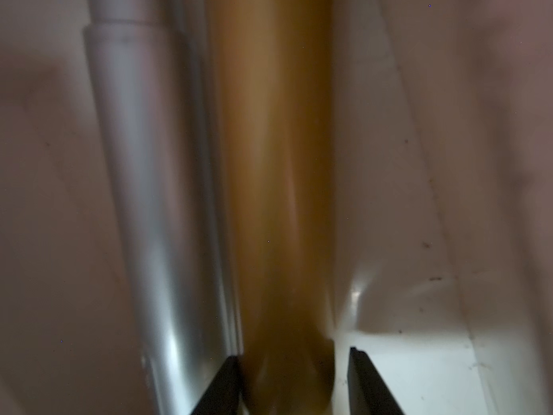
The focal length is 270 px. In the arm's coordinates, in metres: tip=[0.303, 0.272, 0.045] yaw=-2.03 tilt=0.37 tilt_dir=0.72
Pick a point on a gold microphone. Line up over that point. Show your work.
Gold microphone: at (275, 186)
Where the gripper would land: (295, 370)
Error right in the picture ≈ -0.005 m
Error up in the picture ≈ 0.062 m
Picture right, in the arm's axes = (cos(yaw), sin(yaw)) = (cos(-2.03), sin(-2.03)) = (-0.443, -0.896)
Picture up, in the arm's axes = (-sin(yaw), cos(yaw)) = (0.896, -0.443)
Move = error right × picture right + error up × picture up = -0.005 × (-0.443, -0.896) + 0.062 × (0.896, -0.443) = (0.058, -0.023) m
Goal = tip + move = (0.303, 0.272) + (0.058, -0.023) = (0.361, 0.249) m
Length of the move = √(0.058² + (-0.023)²) = 0.062 m
Lined up before the move (within 0.02 m)? 0.062 ≥ 0.02, so no
